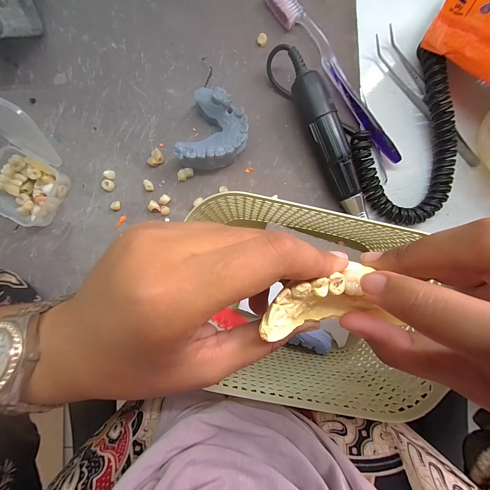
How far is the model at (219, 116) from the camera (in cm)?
20.4
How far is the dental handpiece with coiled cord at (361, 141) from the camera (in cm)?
20.3
